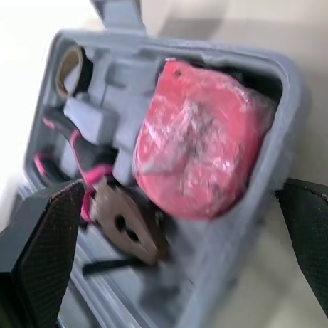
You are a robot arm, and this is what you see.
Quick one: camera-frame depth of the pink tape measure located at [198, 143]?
9.6 centimetres
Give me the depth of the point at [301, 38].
9.6 centimetres
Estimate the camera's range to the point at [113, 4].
15.0 centimetres
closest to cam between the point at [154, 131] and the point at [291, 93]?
the point at [291, 93]
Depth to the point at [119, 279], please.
13.8 centimetres
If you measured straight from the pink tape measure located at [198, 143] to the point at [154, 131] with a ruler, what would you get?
2.2 centimetres
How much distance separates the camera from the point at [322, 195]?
7.5 centimetres
